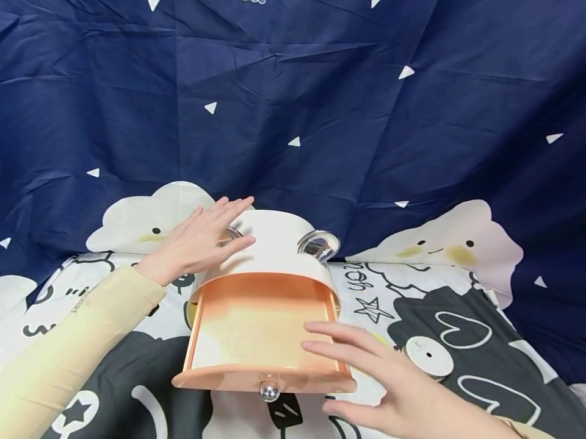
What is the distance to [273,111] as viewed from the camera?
1.684 ft

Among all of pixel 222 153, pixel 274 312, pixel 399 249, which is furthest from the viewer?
pixel 399 249

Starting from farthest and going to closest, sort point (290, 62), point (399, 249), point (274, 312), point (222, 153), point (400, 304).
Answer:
point (399, 249), point (400, 304), point (222, 153), point (290, 62), point (274, 312)

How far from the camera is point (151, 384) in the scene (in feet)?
1.531

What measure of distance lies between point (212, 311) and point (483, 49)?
0.596 meters

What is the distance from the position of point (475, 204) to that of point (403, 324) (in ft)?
1.124

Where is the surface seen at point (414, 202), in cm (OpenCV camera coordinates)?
(24.5, -3.9, 62.7)

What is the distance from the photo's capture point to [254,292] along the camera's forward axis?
1.438 feet

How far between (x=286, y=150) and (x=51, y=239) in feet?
1.849

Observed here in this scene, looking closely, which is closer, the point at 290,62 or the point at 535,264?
the point at 290,62

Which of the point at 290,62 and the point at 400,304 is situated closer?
the point at 290,62

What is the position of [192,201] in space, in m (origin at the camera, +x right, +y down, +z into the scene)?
(-0.214, -0.042, 0.598)

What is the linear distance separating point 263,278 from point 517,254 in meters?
0.569

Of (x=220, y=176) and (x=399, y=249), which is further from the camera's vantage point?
(x=399, y=249)

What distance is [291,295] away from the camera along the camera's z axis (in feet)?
1.465

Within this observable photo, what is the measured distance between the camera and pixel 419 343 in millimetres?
585

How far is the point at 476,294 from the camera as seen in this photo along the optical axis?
2.433 feet

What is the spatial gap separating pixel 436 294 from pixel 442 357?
0.648ft

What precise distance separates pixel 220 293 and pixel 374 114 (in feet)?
1.440

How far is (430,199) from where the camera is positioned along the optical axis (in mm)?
615

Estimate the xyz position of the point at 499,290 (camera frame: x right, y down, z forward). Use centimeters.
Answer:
(45.5, 17.5, 70.4)

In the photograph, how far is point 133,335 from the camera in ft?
1.786

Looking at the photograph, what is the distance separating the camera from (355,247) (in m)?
0.705
